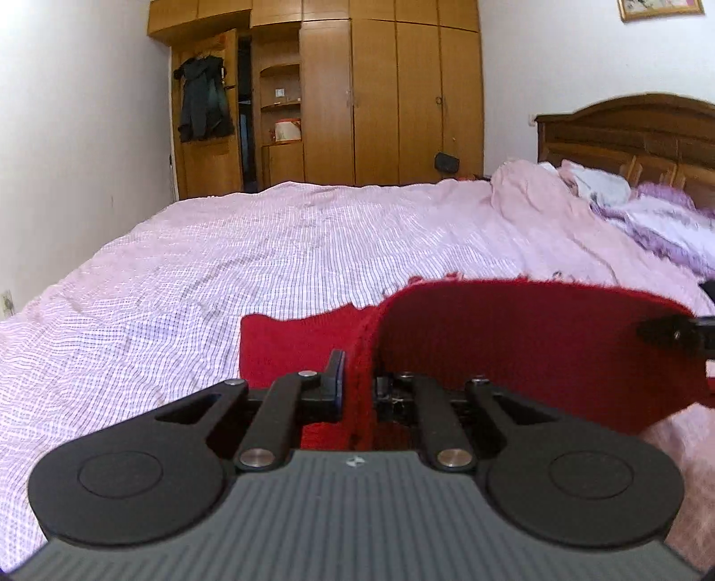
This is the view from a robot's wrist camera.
estimated depth of the spot at pixel column 205, row 63	2.22 m.
farther target (the spot at pixel column 250, row 85, the spot at pixel column 329, row 414)	The spot at pixel column 250, row 85.
the spot at pixel column 208, row 115 camera distance	2.34 m.
range the spot at pixel column 208, row 115 to the spot at pixel column 205, row 63	0.54 m.
